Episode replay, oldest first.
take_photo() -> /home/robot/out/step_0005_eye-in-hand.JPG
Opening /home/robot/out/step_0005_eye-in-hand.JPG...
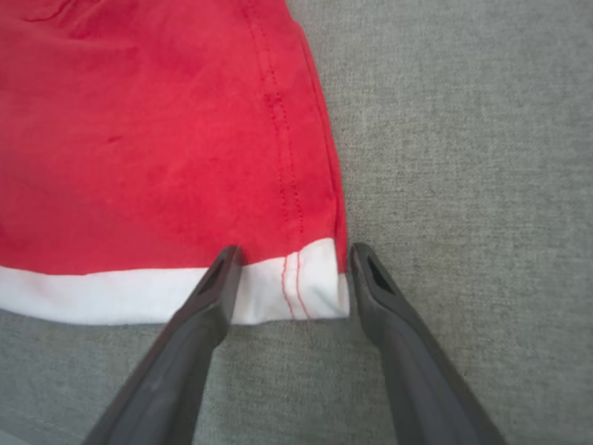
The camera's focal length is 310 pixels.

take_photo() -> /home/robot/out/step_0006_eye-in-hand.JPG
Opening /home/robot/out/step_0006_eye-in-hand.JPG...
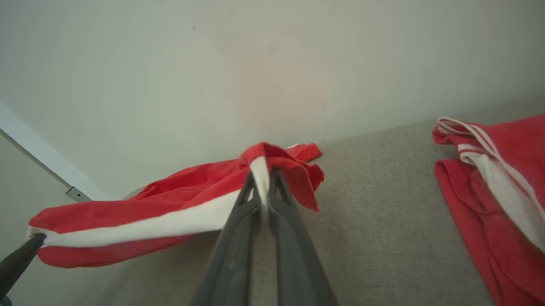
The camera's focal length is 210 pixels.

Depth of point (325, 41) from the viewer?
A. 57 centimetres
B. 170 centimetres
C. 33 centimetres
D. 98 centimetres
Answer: C
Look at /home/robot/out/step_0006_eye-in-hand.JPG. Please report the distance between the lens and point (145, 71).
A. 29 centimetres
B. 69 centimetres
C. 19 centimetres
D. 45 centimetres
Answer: D
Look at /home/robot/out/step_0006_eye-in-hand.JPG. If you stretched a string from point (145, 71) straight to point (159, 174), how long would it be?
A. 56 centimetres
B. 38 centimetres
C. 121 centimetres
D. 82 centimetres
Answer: B
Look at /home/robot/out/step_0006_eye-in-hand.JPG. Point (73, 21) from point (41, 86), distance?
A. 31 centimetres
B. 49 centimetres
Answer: A
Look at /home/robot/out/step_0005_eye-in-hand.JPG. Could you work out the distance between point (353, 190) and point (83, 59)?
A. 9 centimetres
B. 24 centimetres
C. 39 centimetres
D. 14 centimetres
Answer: D
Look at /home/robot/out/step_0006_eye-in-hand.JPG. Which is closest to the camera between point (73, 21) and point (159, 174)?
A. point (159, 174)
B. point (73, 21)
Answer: B
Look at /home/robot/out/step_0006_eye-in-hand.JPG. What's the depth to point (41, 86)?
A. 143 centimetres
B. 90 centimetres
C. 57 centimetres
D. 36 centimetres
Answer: C
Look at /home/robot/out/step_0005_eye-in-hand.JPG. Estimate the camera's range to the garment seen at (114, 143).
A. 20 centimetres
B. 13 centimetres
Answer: B
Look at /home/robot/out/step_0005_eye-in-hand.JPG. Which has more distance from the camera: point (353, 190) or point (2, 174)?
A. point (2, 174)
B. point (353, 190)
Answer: A
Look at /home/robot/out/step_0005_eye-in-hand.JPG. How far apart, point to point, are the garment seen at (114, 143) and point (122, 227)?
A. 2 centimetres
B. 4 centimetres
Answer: B
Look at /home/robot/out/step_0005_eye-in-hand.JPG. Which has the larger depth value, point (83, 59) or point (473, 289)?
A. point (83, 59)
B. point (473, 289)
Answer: A
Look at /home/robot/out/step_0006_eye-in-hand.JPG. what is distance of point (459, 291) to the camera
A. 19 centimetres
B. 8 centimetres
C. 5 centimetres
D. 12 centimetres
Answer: D
